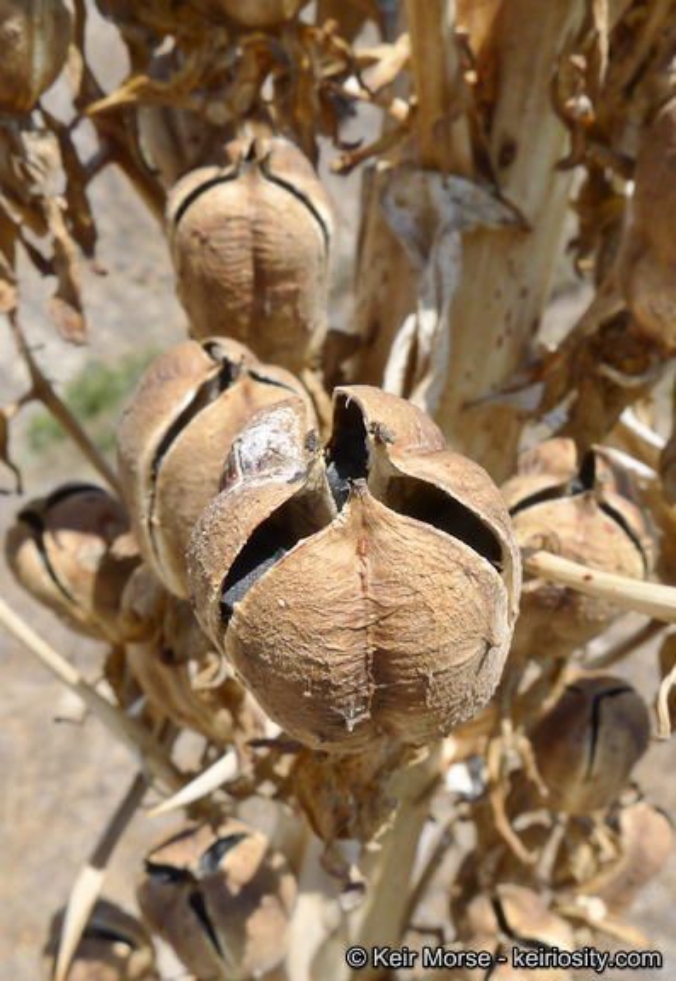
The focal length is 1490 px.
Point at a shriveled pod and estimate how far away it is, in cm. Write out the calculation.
Pixel: (356, 574)
Endpoints: (288, 401), (424, 741)
Size in the image = √((424 - 288)² + (741 - 401)²) = 366 px
True size ≈ 3.8 cm
Depth = focal length · true size / size in the image = 1490 · 3.8 / 366 = 15.5 cm
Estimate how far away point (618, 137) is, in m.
0.21
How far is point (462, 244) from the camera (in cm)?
22.2
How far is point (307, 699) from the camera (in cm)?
15.5
